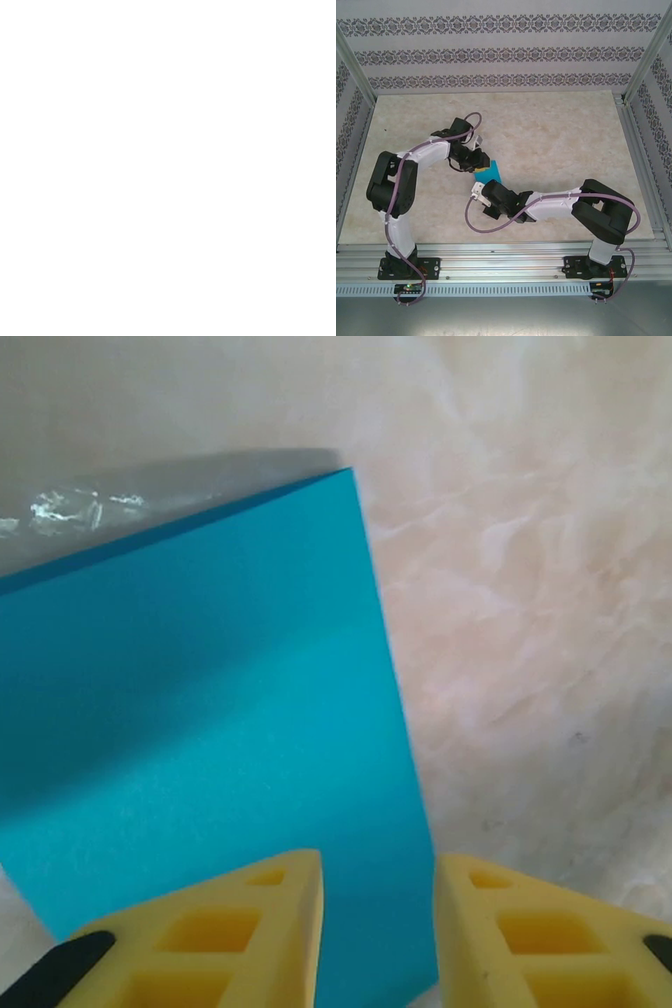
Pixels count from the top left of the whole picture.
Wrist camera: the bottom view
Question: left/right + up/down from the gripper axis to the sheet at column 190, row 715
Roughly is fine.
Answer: The move is 4 centimeters left and 1 centimeter up.

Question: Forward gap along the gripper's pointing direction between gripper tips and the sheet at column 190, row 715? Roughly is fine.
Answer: 3 centimeters more.

